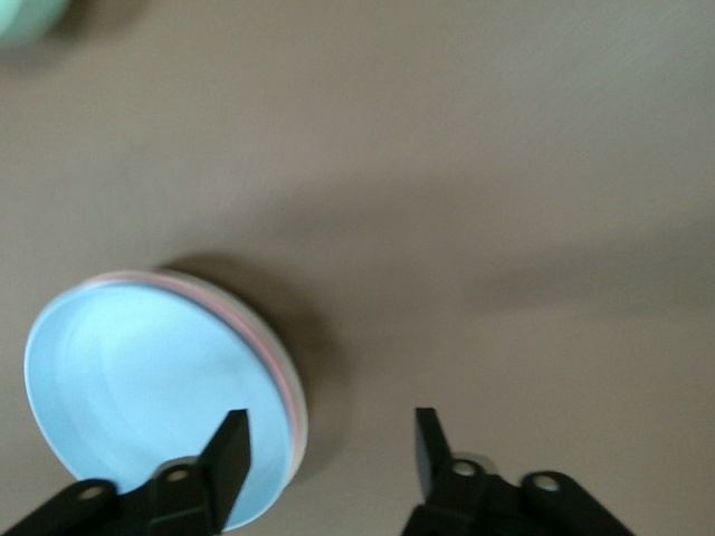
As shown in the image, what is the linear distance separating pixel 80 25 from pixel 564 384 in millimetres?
374

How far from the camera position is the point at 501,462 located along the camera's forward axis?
288 millimetres

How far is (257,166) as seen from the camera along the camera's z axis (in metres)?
0.27

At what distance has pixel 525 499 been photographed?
0.10m

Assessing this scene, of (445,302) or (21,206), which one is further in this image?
(21,206)

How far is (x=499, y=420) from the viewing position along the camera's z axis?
0.28 meters

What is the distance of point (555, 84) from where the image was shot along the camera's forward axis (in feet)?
0.72

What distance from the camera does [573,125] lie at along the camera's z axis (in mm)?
223

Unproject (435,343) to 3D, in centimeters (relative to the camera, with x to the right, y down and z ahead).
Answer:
(4.8, 4.7, 27.6)

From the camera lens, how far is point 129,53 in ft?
0.88

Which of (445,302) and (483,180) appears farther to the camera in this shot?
(445,302)

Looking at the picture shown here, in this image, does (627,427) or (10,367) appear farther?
(10,367)

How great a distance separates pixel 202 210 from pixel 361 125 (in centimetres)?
12.0

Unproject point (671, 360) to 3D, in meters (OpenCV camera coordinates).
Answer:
(0.178, 0.052, 0.245)

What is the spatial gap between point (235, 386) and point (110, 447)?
11.6cm

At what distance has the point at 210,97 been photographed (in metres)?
0.27

